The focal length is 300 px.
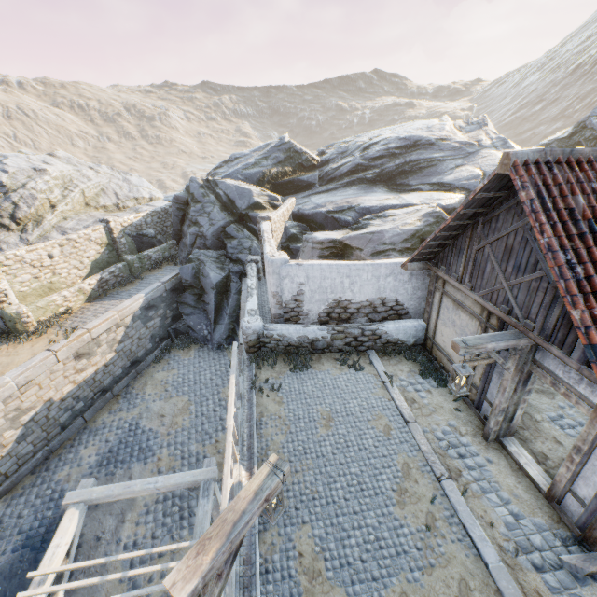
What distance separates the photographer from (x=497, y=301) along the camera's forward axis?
6.13 m

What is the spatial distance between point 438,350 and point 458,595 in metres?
5.55

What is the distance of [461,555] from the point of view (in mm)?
5086

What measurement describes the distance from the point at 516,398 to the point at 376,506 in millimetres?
3637

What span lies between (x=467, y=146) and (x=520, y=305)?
1846 cm

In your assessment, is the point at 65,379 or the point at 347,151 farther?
the point at 347,151

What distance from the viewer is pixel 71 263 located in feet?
47.5

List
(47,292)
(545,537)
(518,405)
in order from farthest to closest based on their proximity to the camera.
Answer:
(47,292)
(518,405)
(545,537)

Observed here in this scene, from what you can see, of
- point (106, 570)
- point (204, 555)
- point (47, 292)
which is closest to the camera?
point (204, 555)

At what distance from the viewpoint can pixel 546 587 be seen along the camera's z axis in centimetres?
468

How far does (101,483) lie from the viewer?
32.4 ft

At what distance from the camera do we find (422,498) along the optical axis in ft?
19.4

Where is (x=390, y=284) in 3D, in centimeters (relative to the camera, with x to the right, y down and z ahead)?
(290, -43, 942)

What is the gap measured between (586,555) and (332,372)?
600 centimetres

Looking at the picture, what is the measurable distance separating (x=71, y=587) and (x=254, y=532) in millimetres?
3205

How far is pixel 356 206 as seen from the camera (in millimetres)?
16953

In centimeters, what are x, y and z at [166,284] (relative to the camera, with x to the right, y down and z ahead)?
(-708, -73, 1602)

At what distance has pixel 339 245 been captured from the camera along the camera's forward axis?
533 inches

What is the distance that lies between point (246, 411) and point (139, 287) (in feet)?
36.0

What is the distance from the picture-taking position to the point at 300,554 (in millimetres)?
5219

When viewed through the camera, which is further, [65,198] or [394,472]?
[65,198]

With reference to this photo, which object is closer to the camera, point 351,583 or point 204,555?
point 204,555

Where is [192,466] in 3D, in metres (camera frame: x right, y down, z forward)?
(-3.63, 5.77, 10.23)
